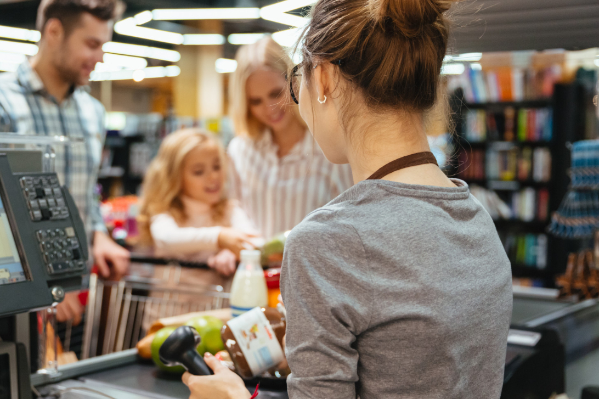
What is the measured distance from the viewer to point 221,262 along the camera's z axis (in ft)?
6.35

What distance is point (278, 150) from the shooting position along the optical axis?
94.5 inches

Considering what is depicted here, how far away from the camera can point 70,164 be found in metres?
2.45

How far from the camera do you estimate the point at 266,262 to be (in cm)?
168

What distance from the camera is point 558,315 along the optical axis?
2.14m

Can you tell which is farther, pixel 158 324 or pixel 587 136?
pixel 587 136

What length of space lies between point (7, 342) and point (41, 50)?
1.74m

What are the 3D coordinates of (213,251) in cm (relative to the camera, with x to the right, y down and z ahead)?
(-37, 22, 237)

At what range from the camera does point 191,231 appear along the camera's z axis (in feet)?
7.77

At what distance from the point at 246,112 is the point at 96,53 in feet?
2.34

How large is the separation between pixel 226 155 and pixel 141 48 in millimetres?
7392

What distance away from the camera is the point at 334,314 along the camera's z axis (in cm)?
70

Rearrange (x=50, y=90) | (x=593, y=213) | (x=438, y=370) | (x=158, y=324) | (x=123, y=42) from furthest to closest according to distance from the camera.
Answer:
(x=123, y=42), (x=593, y=213), (x=50, y=90), (x=158, y=324), (x=438, y=370)

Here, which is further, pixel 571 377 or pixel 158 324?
pixel 571 377

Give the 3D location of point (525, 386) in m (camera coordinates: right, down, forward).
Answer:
(0.59, 0.49, 1.48)

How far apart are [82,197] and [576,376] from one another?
213 centimetres

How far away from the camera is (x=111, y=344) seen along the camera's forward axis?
1.92 metres

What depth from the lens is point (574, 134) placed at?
18.3 feet

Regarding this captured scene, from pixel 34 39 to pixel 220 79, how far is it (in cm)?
309

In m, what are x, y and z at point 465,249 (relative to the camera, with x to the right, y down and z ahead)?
(0.23, 0.07, 0.77)

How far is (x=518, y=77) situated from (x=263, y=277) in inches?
208

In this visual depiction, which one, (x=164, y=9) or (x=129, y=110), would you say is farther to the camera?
(x=129, y=110)

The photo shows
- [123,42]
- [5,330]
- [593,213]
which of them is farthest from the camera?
[123,42]
